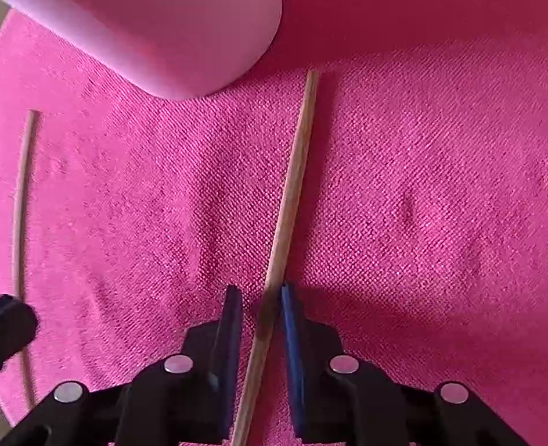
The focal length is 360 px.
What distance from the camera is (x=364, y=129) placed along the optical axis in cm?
12.6

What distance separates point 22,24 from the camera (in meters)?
0.182

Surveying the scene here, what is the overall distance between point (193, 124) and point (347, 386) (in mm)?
116

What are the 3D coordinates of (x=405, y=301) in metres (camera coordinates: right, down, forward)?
(0.047, 0.028, 0.120)

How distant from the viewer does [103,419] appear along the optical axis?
0.206 feet

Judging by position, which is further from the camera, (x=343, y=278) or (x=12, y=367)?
(x=12, y=367)

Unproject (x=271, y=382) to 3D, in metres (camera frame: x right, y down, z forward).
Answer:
(0.000, 0.062, 0.130)

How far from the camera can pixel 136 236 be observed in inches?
5.75

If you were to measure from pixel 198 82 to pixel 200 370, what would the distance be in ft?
0.351

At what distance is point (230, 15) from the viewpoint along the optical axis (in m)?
0.110

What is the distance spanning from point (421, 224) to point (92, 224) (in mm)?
142

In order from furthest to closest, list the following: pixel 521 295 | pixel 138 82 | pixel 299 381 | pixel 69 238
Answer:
pixel 69 238 > pixel 138 82 > pixel 521 295 > pixel 299 381

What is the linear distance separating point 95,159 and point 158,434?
13.7 centimetres

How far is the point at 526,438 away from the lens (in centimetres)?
10.3

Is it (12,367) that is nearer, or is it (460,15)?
(460,15)

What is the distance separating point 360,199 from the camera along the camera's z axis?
12.5 cm

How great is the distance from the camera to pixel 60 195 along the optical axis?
15.9 cm

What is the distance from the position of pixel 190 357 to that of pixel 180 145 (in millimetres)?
91

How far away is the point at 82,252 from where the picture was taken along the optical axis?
15.3cm

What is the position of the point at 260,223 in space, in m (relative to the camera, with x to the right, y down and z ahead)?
(-0.005, 0.000, 0.134)

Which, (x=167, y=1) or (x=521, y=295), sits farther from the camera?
(x=521, y=295)

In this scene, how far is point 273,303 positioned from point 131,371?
0.247 ft

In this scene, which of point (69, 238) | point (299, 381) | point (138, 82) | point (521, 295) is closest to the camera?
point (299, 381)
